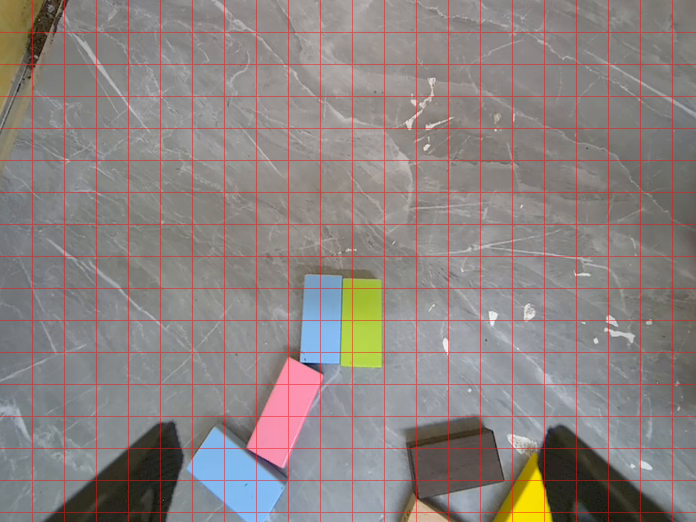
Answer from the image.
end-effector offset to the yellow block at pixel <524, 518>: Right by 0.11 meters, then down by 0.17 meters, then forward by 0.08 meters.
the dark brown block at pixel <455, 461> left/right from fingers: Right by 0.07 meters.
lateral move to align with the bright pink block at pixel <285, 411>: Left by 0.05 meters.
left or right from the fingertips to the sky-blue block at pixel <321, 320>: Left.
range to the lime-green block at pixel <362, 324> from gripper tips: 0.18 meters.
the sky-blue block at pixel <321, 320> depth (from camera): 0.27 meters.
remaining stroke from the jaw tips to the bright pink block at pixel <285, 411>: 0.11 meters.
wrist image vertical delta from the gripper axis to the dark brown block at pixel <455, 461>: Down by 0.15 meters.
